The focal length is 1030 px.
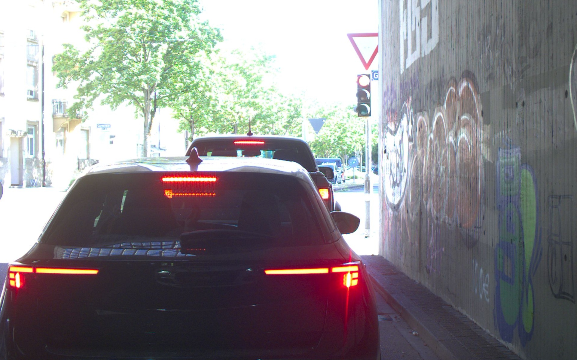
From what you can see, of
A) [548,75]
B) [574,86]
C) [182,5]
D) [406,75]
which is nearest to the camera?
[574,86]

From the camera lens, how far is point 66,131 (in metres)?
62.4

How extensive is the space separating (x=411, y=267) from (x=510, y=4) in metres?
5.94

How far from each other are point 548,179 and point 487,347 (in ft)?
5.72

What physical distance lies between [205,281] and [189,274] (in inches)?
3.0

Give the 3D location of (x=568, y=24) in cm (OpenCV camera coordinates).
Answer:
(176, -94, 641)

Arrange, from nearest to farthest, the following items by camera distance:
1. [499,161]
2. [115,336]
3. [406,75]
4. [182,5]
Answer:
[115,336], [499,161], [406,75], [182,5]

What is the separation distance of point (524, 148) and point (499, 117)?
2.86 ft

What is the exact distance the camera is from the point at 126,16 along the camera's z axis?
59814 millimetres

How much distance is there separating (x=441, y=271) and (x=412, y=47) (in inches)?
136

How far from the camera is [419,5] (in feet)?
41.3

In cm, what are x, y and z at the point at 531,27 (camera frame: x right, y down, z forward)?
(173, -104, 728)

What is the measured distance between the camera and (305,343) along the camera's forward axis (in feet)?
14.7

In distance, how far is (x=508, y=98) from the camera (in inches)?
313

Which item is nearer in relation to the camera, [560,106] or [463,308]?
[560,106]

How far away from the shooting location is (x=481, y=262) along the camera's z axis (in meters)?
9.06

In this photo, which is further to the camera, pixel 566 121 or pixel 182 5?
pixel 182 5

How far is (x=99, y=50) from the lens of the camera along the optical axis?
60.1m

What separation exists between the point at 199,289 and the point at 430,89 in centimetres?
790

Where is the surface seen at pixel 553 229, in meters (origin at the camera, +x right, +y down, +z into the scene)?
(1.77, 0.35, 6.83)

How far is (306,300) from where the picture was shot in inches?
179

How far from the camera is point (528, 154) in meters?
7.38

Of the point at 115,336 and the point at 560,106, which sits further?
the point at 560,106
